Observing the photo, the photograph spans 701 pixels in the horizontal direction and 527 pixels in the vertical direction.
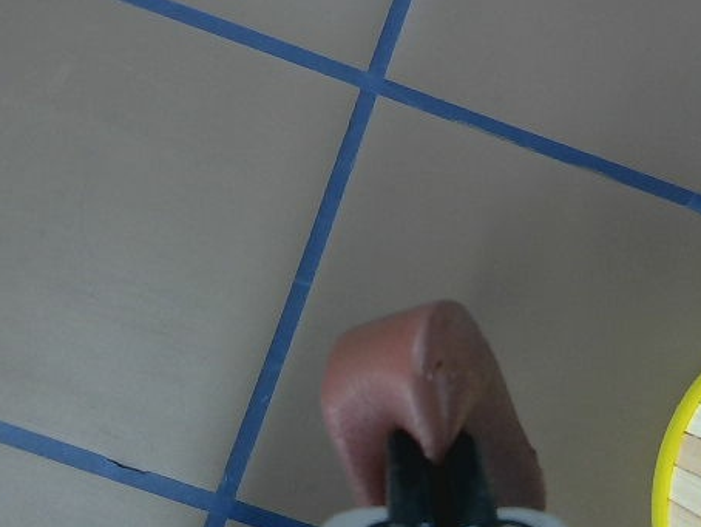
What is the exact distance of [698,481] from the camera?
1.158 feet

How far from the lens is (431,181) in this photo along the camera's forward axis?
15.47 inches

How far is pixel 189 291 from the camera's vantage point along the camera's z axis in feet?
1.261

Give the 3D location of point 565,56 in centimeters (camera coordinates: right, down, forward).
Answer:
(12.4, -11.9, 40.0)

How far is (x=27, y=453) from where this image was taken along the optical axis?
0.377 m

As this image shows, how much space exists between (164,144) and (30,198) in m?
0.075

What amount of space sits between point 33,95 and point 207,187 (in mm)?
105

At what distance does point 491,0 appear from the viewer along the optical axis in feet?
1.310

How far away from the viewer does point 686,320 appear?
15.60 inches

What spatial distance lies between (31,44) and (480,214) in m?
0.261

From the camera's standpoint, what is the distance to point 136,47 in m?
0.388

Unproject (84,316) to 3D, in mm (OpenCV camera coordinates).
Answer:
(-139, 27, 381)

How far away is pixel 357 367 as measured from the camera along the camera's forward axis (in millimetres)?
156

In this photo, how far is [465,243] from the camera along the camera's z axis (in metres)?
0.392

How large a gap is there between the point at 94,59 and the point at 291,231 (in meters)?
0.141

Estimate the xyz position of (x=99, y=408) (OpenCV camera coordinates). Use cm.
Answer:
(-12.9, 7.5, 37.9)

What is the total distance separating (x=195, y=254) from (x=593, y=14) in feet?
0.866

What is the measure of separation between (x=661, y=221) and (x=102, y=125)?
1.030 ft
